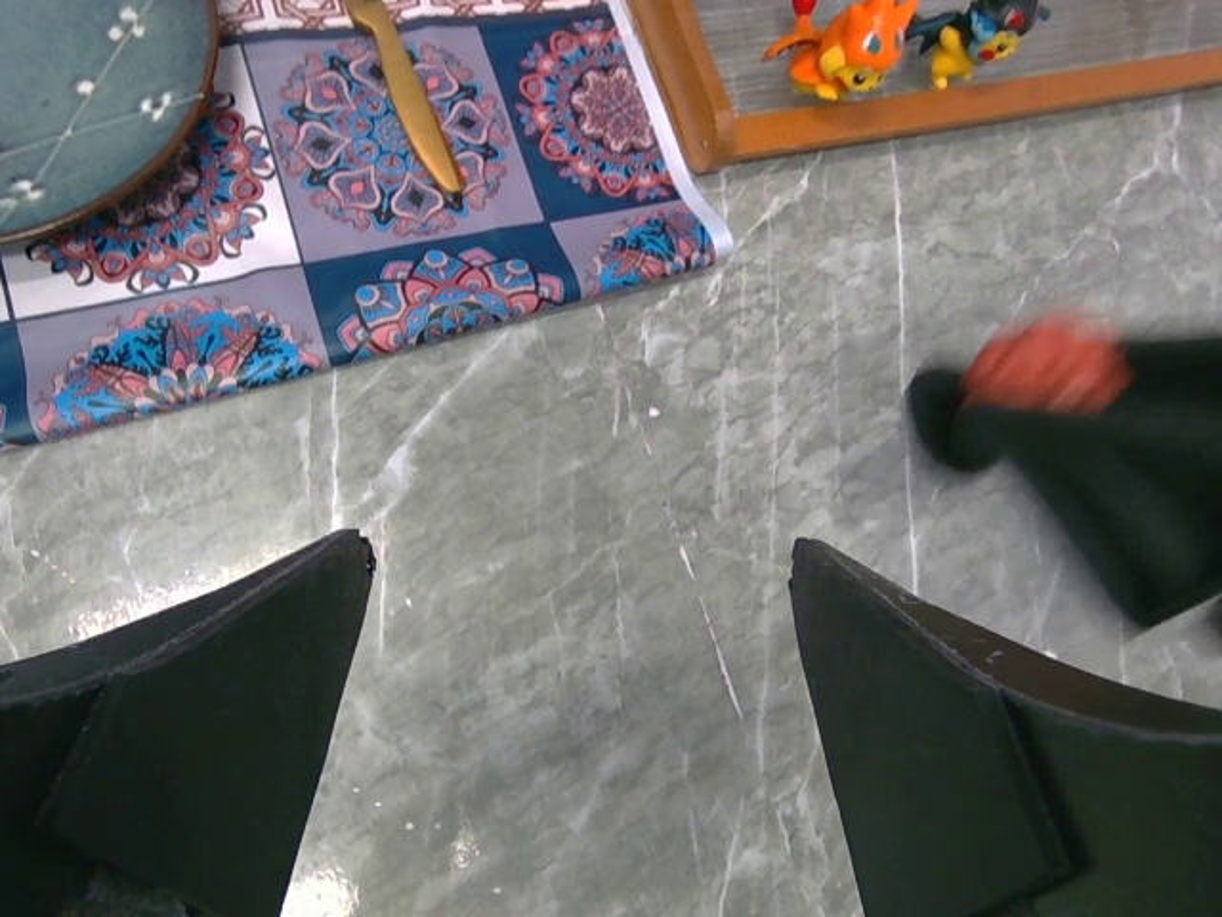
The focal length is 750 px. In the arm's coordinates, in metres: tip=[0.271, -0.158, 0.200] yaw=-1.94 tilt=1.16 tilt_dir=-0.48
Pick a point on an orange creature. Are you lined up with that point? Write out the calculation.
Orange creature: pixel (846, 58)
Going straight down, the gripper lands at: (489, 614)
Gap right in the picture ≈ 0.146 m
Gap up in the picture ≈ 0.259 m
Picture right, in the arm's axes = (cos(yaw), sin(yaw)) = (cos(-1.94), sin(-1.94)) = (-0.361, -0.933)
Picture up, in the arm's axes = (-sin(yaw), cos(yaw)) = (0.933, -0.361)
Move = gap right × picture right + gap up × picture up = 0.146 × (-0.361, -0.933) + 0.259 × (0.933, -0.361) = (0.189, -0.230) m
Goal = tip + move = (0.271, -0.158) + (0.189, -0.230) = (0.460, -0.388) m
Length of the move = √(0.189² + (-0.230)²) = 0.298 m
Lined up (within 0.02 m)? 0.298 ≥ 0.02, so no
